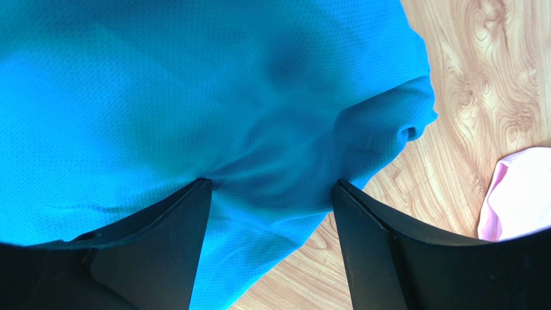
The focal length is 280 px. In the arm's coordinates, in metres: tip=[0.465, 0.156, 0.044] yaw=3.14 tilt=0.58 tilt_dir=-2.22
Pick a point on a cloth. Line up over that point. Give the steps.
Cloth: at (263, 96)
Where the gripper would land: (269, 184)
Error right in the image ≈ -0.002 m
Error up in the image ≈ 0.048 m
Image right, in the arm's axes = (cos(yaw), sin(yaw)) = (cos(3.14), sin(3.14)) = (-1.000, 0.002)
Image up, in the arm's axes = (-sin(yaw), cos(yaw)) = (-0.002, -1.000)
Move = error right * image right + error up * image up = -0.002 * (-1.000, 0.002) + 0.048 * (-0.002, -1.000) = (0.002, -0.048) m
Goal = tip + move = (0.465, 0.156) + (0.002, -0.048) = (0.467, 0.108) m
Distance to move = sqrt(0.002^2 + (-0.048)^2) = 0.048 m
Lined up before the move (within 0.02 m)? 0.048 >= 0.02, so no
